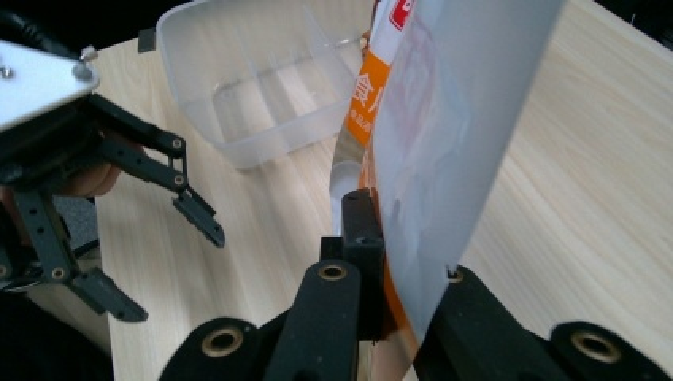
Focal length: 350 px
depth of point (242, 192) (inches): 12.7
point-to-point distance point (116, 361)–point (640, 53) (inches): 22.7
camera proximity point (172, 288) vs point (118, 72): point (172, 288)
point (116, 361) range from camera (inches): 10.1
viewer distance to point (565, 165) (inches): 12.2
point (640, 53) observed depth (inches): 14.5
